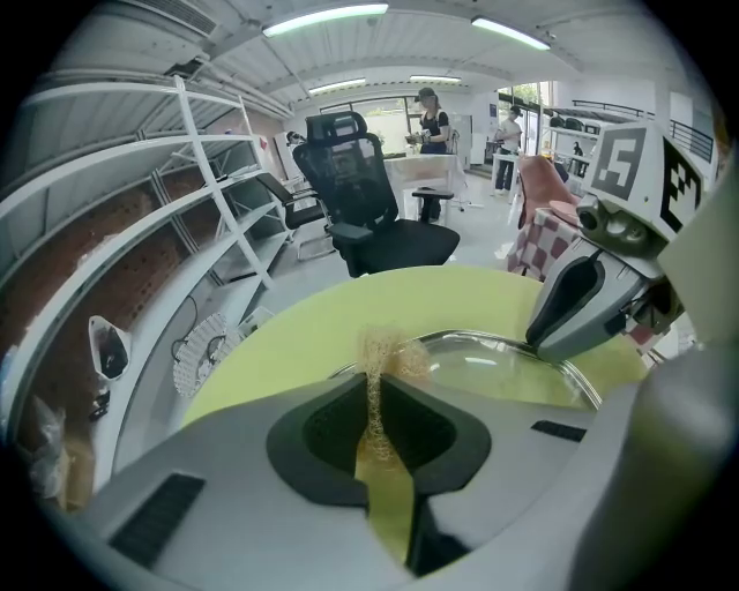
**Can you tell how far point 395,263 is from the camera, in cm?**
~74.7 centimetres.

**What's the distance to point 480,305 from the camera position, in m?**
~0.187 metres.

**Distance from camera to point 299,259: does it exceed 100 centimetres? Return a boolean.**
True

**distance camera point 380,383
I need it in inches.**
~3.9 inches.

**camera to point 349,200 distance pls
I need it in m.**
~0.891 metres.

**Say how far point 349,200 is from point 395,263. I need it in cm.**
~46.4 centimetres.

